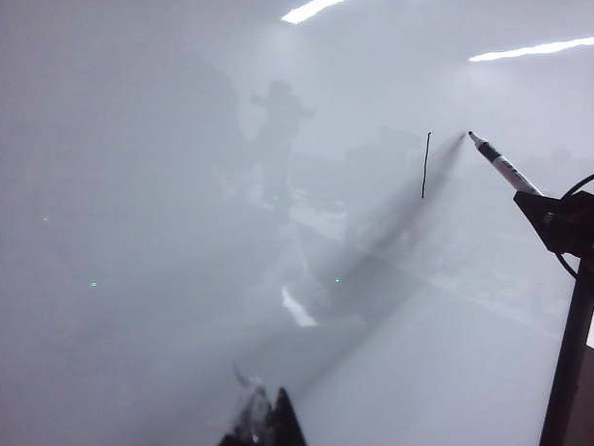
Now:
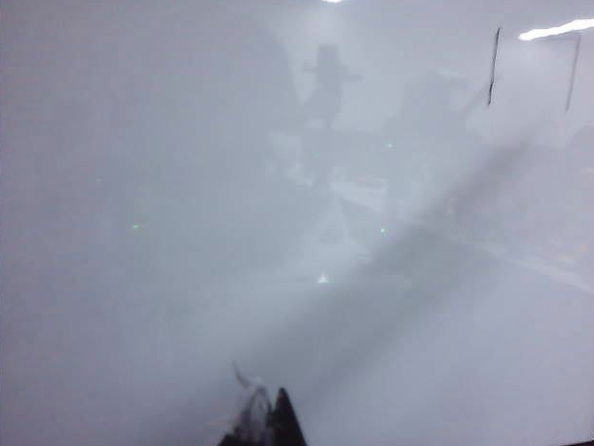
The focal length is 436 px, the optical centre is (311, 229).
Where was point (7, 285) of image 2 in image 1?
out of view
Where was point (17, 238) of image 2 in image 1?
out of view
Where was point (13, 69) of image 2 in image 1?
out of view
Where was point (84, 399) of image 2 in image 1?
out of view
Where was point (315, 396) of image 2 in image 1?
out of view
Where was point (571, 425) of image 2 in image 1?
out of view
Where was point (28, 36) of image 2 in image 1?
out of view
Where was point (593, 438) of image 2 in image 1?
out of view
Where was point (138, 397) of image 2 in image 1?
out of view
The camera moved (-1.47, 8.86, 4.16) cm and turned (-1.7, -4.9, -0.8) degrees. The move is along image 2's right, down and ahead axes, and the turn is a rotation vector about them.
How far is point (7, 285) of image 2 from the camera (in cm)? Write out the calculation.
Same point in image 1: out of view, so can't triangulate
Depth ~ 38.1 cm
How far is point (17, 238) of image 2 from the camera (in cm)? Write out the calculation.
Same point in image 1: out of view, so can't triangulate
Depth ~ 36.9 cm
